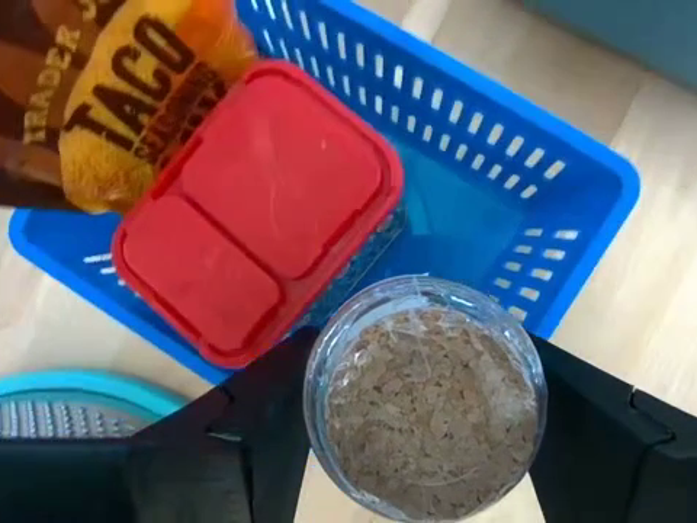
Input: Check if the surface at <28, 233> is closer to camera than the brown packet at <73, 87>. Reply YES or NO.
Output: NO
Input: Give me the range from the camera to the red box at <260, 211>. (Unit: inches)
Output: From the viewpoint of this photo, the red box at <260, 211> is 4.1 inches away.
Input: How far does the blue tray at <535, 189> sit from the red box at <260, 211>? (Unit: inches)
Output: The distance separating the red box at <260, 211> and the blue tray at <535, 189> is roughly 4.0 inches.
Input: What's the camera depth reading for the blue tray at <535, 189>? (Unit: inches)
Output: The scene depth at the blue tray at <535, 189> is 6.3 inches.
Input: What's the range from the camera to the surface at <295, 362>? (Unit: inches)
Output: Relative to the camera, the surface at <295, 362> sits at a depth of 3.3 inches.
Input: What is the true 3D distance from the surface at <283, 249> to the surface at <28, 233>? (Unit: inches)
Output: The segment joining the surface at <283, 249> and the surface at <28, 233> has a length of 3.6 inches.
